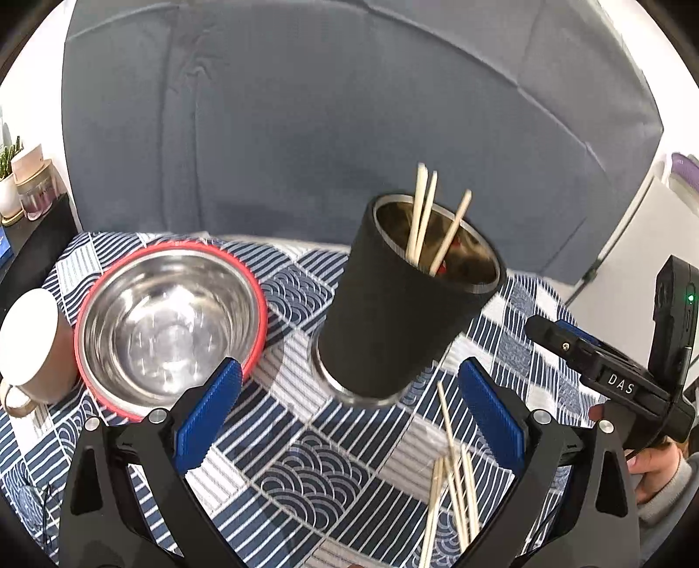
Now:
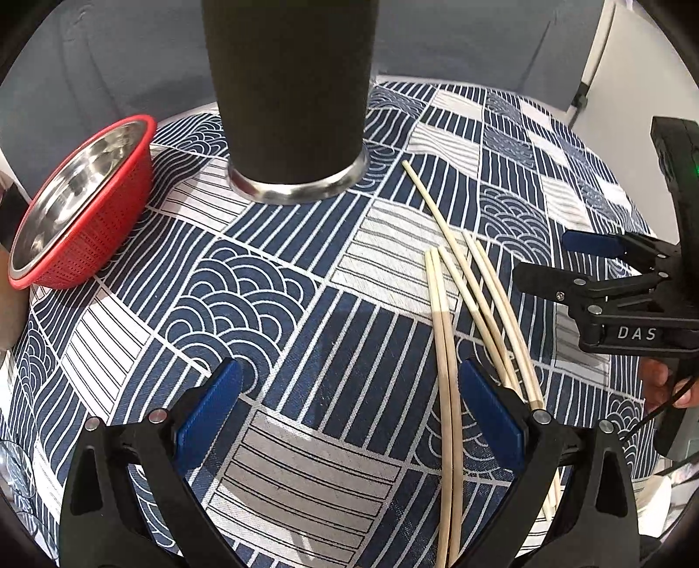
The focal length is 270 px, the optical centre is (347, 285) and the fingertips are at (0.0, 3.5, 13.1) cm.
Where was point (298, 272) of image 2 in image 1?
[360, 466]
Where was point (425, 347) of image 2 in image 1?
[421, 515]
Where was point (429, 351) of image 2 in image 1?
[423, 518]
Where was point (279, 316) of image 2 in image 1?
[346, 491]
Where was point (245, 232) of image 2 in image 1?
[327, 427]
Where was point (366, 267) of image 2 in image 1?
[400, 466]
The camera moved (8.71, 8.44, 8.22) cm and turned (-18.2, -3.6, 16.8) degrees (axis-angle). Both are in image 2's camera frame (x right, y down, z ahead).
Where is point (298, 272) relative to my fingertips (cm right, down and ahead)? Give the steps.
Same point in image 1: (360, 466)
Lens distortion: too large to triangulate
Depth ≈ 15.0 cm
Right of the camera = (x - centre x) × depth / focal length = (298 - 347) × 15.0 / 270 = -2.7 cm
Down from the camera = (y - centre y) × depth / focal length = (272 - 285) × 15.0 / 270 = -0.7 cm
From the fingertips = (right, down, depth) - fingertips = (-2.7, -0.7, 15.0) - (0.0, 3.5, 13.1) = (-2.7, -4.2, 1.9) cm
Would closing now pinch that exact spot? no
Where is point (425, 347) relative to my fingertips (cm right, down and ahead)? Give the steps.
Same point in image 1: (421, 515)
Lens distortion: too large to triangulate
Depth ≈ 13.3 cm
Right of the camera ≈ 4.0 cm
Down from the camera ≈ 3.2 cm
From the fingertips = (right, down, depth) - fingertips = (4.0, 3.2, 13.3) - (0.0, 3.5, 13.1) = (4.0, -0.3, 0.2) cm
Would closing now pinch that exact spot? maybe
